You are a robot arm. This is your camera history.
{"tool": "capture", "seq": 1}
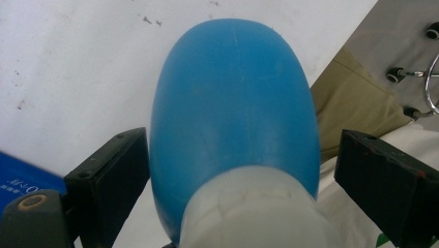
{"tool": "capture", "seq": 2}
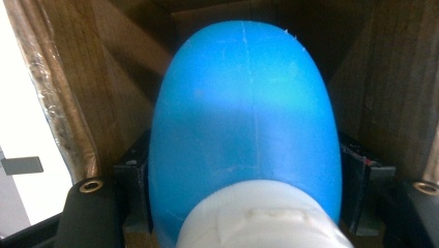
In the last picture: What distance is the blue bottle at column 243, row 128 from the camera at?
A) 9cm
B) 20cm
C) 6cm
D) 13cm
C) 6cm
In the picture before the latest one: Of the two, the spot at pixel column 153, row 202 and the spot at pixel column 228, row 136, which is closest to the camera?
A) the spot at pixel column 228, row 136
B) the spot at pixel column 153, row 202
A) the spot at pixel column 228, row 136
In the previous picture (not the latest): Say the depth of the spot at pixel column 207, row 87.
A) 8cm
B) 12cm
A) 8cm
